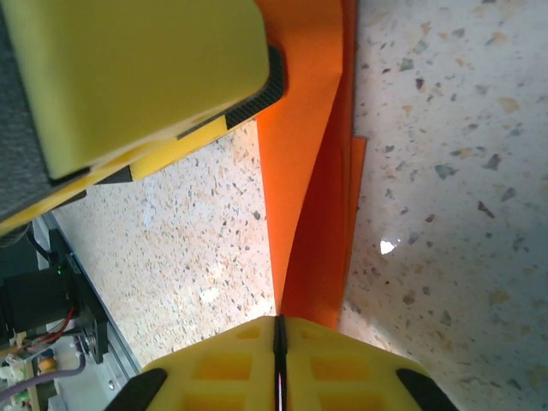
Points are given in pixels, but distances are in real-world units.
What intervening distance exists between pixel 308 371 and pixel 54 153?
0.180 ft

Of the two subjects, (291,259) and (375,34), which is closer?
(375,34)

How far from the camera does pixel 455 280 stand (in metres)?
0.079

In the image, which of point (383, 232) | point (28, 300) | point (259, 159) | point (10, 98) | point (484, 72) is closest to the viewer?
point (10, 98)

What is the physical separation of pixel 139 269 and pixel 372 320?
189 mm

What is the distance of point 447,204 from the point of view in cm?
7.8

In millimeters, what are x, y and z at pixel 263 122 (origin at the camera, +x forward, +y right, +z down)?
(112, -4, -29)

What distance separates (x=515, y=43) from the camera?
0.064 m

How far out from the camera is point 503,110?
0.067 m

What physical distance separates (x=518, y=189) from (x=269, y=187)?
0.229 feet

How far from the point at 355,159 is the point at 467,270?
1.52 inches

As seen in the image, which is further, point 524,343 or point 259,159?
point 259,159

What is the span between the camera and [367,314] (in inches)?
3.90

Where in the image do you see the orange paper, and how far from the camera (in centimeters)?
[309,128], 9.8 centimeters

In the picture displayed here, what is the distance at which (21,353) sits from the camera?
13.92 inches

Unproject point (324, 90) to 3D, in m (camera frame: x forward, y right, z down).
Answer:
(0.092, 0.013, -0.033)

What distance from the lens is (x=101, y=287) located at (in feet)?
1.078

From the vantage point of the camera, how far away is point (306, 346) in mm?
72
